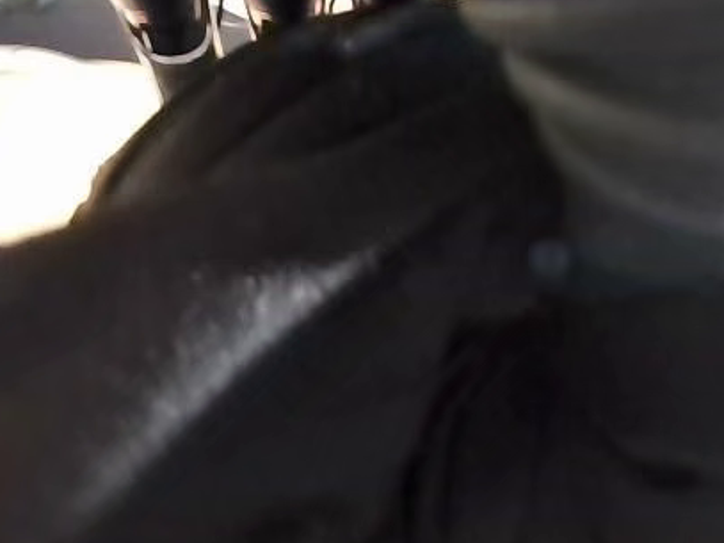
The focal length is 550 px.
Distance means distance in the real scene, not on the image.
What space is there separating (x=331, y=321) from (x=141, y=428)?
24mm

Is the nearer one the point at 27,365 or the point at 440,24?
the point at 27,365

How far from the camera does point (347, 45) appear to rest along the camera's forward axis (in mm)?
78

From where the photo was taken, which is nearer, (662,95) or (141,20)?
(662,95)

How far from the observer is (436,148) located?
0.072m

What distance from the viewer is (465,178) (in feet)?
0.230

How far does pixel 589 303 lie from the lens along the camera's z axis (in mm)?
76

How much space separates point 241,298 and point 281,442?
0.057ft

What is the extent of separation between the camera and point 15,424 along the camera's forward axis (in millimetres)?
53

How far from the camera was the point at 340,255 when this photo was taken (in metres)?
0.064

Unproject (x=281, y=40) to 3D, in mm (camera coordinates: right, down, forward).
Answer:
(-12, -33, 81)

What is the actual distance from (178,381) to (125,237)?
0.017 meters

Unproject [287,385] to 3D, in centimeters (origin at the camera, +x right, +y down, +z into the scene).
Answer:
(-0.9, 1.3, 6.3)

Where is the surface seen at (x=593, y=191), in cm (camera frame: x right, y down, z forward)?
(2.5, -0.8, 6.3)

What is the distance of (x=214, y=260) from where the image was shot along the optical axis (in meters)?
0.060

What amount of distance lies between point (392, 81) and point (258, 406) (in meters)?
0.048

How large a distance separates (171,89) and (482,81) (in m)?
0.069

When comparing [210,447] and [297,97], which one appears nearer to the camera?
[210,447]

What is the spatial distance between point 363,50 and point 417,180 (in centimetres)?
2.0

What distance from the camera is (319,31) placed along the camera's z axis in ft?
0.258

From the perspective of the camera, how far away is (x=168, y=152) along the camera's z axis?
0.085 metres
